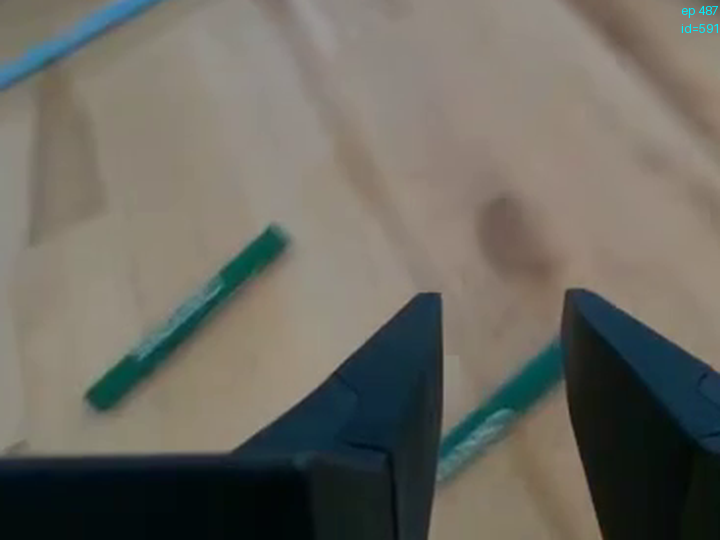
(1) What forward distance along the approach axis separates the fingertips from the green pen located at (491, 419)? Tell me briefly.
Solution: Still 3.6 cm.
